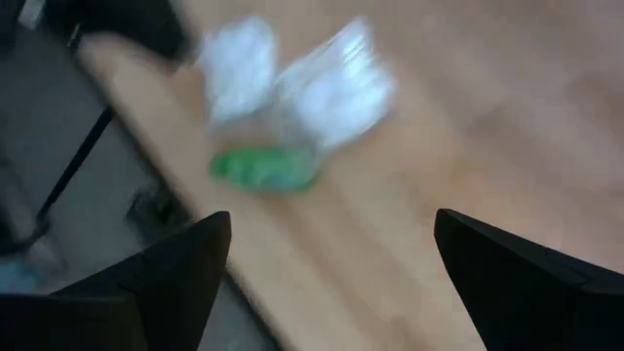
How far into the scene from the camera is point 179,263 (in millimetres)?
72

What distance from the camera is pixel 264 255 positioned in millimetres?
305

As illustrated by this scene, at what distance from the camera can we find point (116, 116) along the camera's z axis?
373mm

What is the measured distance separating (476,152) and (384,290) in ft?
0.429

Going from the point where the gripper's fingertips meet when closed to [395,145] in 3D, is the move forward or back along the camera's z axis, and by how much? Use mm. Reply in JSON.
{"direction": "forward", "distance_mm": 144}

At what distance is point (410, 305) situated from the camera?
0.255m

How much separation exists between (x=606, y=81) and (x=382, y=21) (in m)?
0.154

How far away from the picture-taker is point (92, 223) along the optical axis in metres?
1.537

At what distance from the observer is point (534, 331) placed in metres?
0.068

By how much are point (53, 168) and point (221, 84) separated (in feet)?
6.484

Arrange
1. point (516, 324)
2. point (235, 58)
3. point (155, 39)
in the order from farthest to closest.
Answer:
point (235, 58) > point (155, 39) > point (516, 324)

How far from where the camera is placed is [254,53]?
27.4cm

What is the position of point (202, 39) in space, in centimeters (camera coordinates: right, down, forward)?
(-10.8, -13.6, 31.9)

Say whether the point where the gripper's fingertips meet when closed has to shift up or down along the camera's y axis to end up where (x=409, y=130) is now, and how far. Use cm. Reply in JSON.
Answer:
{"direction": "up", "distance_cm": 5.3}

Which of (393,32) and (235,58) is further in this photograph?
(235,58)

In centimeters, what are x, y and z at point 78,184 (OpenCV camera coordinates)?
(-116.2, 5.1, 158.1)

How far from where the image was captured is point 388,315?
0.263m

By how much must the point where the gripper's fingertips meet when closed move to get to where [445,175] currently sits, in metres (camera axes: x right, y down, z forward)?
(0.092, -0.018, 0.131)

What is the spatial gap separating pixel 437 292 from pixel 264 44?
24.8 cm

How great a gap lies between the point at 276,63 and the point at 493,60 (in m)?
0.174

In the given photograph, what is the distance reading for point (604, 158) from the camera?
20.3 centimetres

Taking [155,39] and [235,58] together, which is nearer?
[155,39]

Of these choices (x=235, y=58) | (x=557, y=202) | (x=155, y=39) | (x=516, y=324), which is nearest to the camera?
(x=516, y=324)

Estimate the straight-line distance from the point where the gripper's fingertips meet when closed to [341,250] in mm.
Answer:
173

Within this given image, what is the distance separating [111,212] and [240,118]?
147.3 cm

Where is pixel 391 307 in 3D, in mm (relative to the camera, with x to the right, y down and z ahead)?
(67, 110, 261)

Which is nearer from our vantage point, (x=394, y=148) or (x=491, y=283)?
(x=491, y=283)
